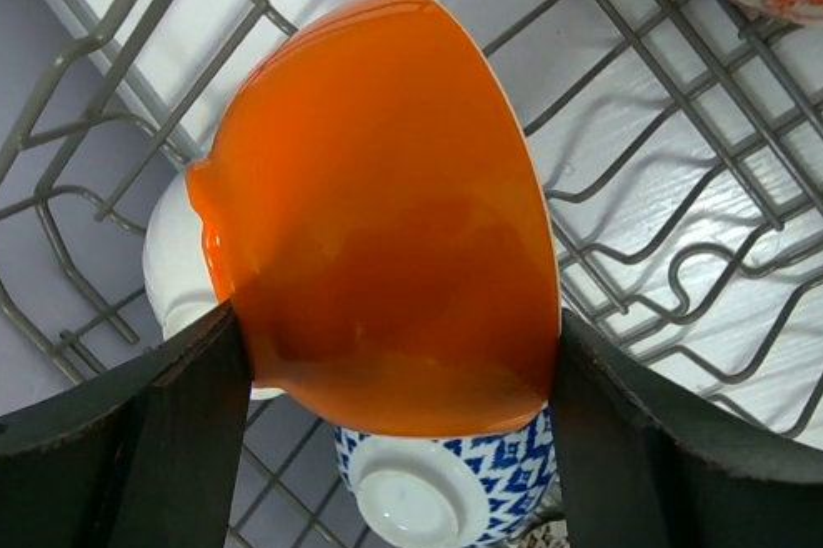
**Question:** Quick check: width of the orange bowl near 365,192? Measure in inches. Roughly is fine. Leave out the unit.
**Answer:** 3

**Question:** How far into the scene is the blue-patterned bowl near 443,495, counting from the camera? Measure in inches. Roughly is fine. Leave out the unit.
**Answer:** 11

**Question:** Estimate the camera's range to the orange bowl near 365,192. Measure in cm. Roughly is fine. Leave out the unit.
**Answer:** 12

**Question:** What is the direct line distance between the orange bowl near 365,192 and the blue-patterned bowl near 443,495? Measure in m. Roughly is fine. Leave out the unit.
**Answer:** 0.20

